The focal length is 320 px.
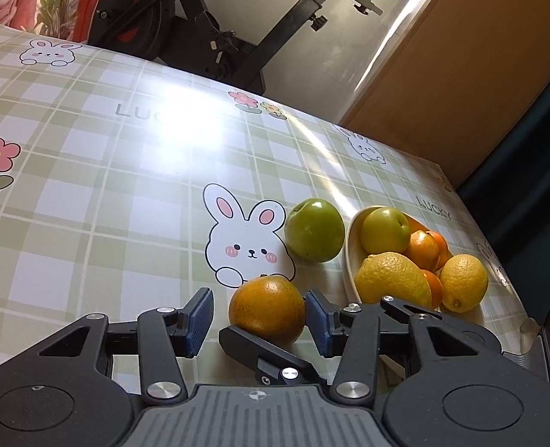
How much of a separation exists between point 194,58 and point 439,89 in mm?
769

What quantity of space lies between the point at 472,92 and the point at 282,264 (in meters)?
0.581

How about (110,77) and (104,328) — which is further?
(110,77)

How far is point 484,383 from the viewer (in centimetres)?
5.3

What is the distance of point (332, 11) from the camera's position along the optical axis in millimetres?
1042

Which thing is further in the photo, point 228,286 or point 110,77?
point 110,77

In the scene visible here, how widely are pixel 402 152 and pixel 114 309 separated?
0.565 meters

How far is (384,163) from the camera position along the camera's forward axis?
18.34 inches

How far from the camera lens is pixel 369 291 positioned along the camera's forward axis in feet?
0.676

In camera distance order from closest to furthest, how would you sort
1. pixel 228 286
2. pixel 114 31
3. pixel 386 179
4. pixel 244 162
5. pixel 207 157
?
pixel 228 286 < pixel 207 157 < pixel 244 162 < pixel 386 179 < pixel 114 31

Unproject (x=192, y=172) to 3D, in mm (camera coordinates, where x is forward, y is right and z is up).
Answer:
(250, -66, 41)

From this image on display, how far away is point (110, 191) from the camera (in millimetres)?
197

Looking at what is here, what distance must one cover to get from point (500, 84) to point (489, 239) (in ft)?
1.088

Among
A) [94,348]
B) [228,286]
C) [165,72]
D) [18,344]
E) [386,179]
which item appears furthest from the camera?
[386,179]

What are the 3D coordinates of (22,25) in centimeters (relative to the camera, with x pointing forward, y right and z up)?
(41.1, -51.8, 41.3)

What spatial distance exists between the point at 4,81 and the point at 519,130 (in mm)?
858

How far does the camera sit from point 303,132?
0.396m

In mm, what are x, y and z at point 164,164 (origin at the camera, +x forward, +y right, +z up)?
(239, -86, 46)

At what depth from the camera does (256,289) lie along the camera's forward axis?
5.85 inches

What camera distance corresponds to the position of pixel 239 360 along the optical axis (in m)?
0.139

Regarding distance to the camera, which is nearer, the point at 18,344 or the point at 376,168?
the point at 18,344

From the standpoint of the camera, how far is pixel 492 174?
1.945 ft

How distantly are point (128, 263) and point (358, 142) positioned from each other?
0.391 meters
